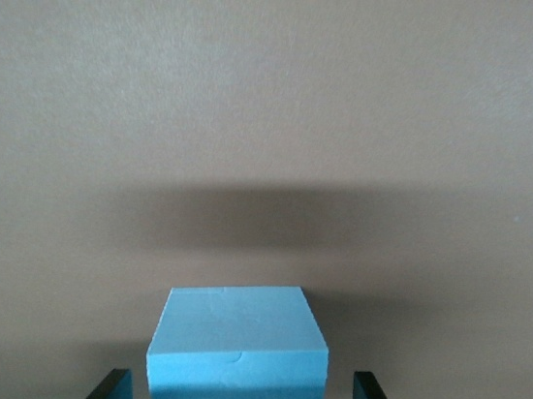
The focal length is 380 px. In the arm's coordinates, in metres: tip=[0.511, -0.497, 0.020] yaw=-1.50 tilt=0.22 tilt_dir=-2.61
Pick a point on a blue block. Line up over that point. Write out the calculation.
Blue block: pixel (236, 373)
Spot straight below the gripper: (244, 378)
Gap right in the picture ≈ -0.002 m
Gap up in the picture ≈ 0.026 m
Picture right, in the arm's axes = (cos(yaw), sin(yaw)) = (cos(-1.50), sin(-1.50)) = (0.071, -0.997)
Picture up, in the arm's axes = (-sin(yaw), cos(yaw)) = (0.997, 0.071)
Move = gap right · picture right + gap up · picture up = -0.002 · (0.071, -0.997) + 0.026 · (0.997, 0.071) = (0.026, 0.004) m
New position = tip + move = (0.511, -0.497) + (0.026, 0.004) = (0.537, -0.493) m
Length of the move = √(0.026² + 0.004²) = 0.026 m
Already lined up (within 0.02 m)? 0.026 ≥ 0.02, so no
